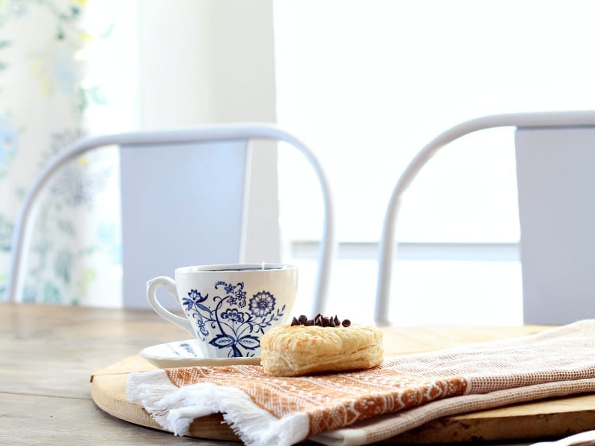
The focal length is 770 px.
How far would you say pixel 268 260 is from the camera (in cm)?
258

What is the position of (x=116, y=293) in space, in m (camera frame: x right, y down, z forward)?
(-0.59, 0.23, 2.49)

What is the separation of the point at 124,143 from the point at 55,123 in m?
1.09

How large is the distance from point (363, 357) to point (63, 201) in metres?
2.03

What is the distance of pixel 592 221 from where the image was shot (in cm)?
100

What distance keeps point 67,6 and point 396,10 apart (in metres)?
0.99

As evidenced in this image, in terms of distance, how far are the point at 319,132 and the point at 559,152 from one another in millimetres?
1492

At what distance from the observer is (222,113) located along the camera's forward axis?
263 cm

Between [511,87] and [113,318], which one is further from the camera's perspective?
[511,87]

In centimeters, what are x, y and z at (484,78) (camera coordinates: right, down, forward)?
(54, -42, 223)

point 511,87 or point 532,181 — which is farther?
point 511,87

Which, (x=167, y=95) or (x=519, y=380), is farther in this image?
(x=167, y=95)

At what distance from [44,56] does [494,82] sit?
1.33 m

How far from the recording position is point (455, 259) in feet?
7.47

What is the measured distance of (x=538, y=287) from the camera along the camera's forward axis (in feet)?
3.31

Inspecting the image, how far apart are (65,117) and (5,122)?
17 centimetres

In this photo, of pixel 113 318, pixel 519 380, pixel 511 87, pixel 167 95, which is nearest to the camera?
pixel 519 380

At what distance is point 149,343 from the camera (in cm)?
78

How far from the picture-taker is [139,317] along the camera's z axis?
98 cm

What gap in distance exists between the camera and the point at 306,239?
2.57 meters

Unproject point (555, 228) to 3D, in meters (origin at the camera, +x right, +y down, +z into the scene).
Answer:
(0.34, 0.01, 1.02)

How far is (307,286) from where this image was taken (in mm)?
2523

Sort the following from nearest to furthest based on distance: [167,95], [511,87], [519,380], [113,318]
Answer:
[519,380]
[113,318]
[511,87]
[167,95]
